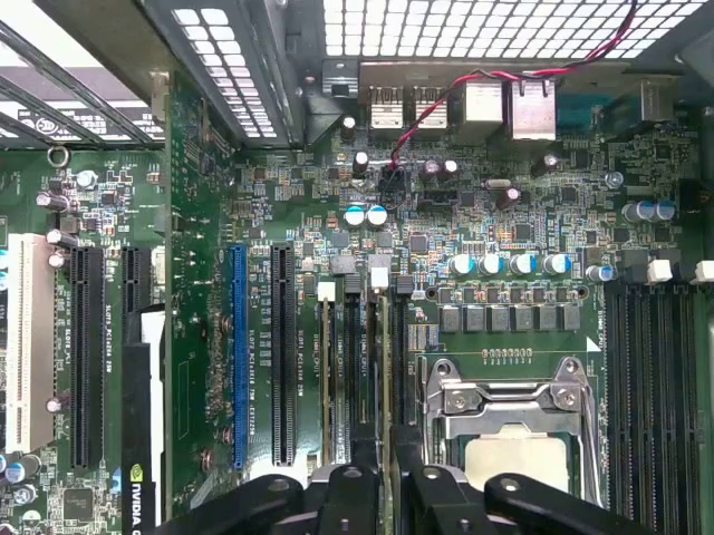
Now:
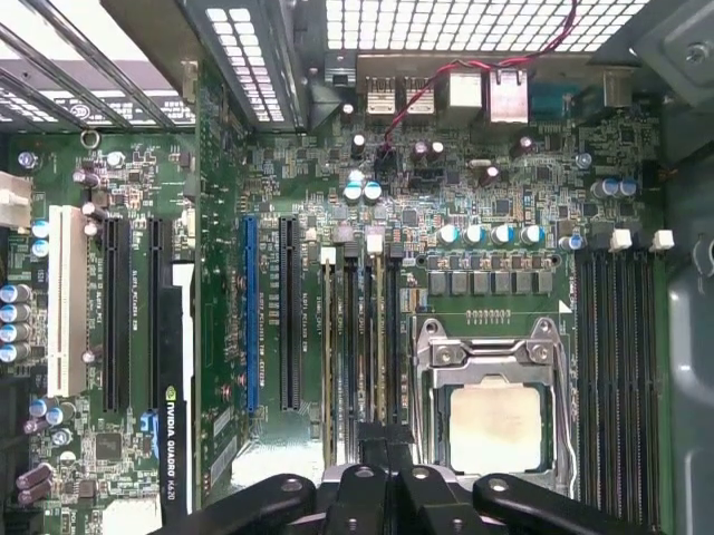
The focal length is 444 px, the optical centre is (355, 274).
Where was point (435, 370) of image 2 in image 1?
[448, 418]
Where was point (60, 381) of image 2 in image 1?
[20, 435]
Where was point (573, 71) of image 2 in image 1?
[607, 81]
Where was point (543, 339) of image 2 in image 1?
[570, 382]
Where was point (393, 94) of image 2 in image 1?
[400, 105]
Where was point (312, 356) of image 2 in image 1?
[309, 401]
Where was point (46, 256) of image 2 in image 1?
[5, 290]
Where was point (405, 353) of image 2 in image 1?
[414, 398]
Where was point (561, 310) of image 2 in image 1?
[589, 348]
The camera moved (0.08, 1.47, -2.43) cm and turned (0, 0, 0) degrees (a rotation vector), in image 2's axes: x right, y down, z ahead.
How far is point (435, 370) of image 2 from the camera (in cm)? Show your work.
Same point in image 1: (448, 418)
Lens distortion: small
With the camera's turn undone = (448, 418) rotated by (0, 0, 0) degrees = (448, 418)
Parallax in y = 418 - 370 = 48 px
Pixels from centre = 418 - 274 = 144 px
Depth = (focal length * move down - pixels from centre * move ahead) / parallax = (444 * 1.47 - 144 * (-2.43)) / 48 = (652.68 - (-349.92)) / 48 = 1002.6 / 48 = 20.9 cm
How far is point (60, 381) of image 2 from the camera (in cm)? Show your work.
Same point in image 1: (20, 435)
Lens distortion: small
With the camera's turn undone = (20, 435) rotated by (0, 0, 0) degrees = (20, 435)
Parallax in y = 435 - 381 = 54 px
Pixels from centre = 435 - 274 = 161 px
Depth = (focal length * move down - pixels from centre * move ahead) / parallax = (444 * 1.47 - 161 * (-2.43)) / 54 = (652.68 - (-391.23)) / 54 = 1043.91 / 54 = 19.3 cm
